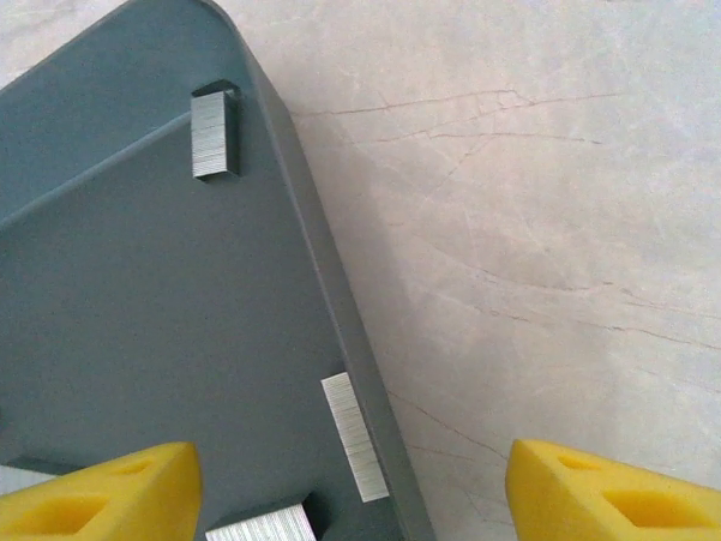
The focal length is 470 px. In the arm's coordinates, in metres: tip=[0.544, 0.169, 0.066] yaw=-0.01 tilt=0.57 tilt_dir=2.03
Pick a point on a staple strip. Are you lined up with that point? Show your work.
Staple strip: pixel (355, 436)
Going straight down, the gripper lands at: (374, 439)
Offset right in the picture: about -0.011 m
Offset up in the picture: about -0.005 m
Picture right, in the arm's axes = (cos(yaw), sin(yaw)) = (cos(-0.01), sin(-0.01)) = (1.000, -0.010)
Picture up, in the arm's axes = (-sin(yaw), cos(yaw)) = (0.010, 1.000)
Move = offset right * picture right + offset up * picture up = -0.011 * (1.000, -0.010) + (-0.005) * (0.010, 1.000) = (-0.011, -0.005) m
Goal = tip + move = (0.544, 0.169) + (-0.011, -0.005) = (0.533, 0.164) m
Length of the move = sqrt((-0.011)^2 + (-0.005)^2) = 0.012 m
Lined up (within 0.02 m)? 0.012 < 0.02, so yes
